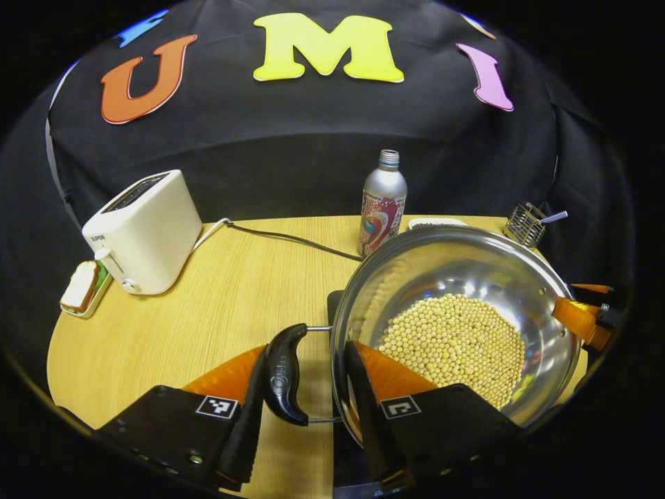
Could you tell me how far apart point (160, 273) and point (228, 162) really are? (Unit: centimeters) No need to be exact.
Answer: 34 cm
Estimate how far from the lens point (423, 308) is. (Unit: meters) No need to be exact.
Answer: 0.22 m
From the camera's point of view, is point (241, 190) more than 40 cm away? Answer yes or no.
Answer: Yes
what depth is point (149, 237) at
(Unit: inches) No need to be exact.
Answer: 9 in
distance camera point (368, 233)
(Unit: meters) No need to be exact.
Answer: 0.32 m
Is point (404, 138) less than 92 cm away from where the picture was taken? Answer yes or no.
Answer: Yes
